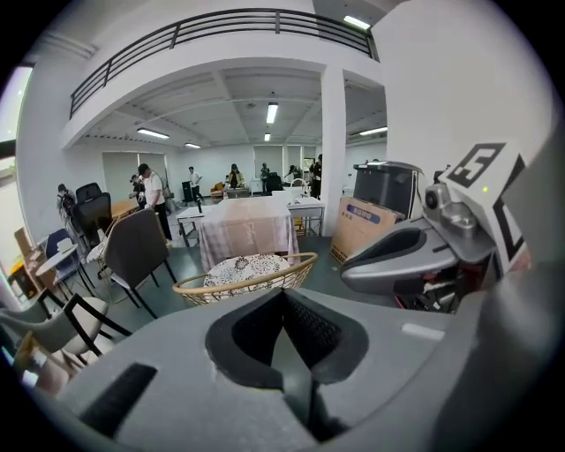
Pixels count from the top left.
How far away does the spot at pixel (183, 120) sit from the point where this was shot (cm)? Somewhere near 245.0 cm.
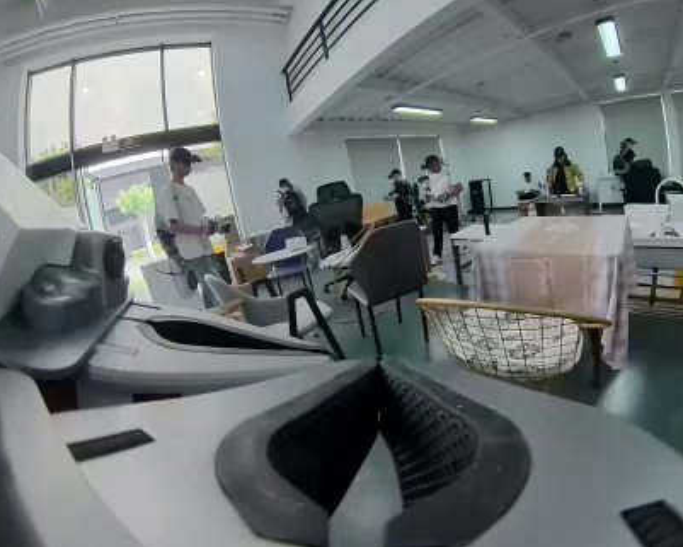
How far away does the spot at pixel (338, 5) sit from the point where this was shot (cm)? Somewhere near 222.0 cm.
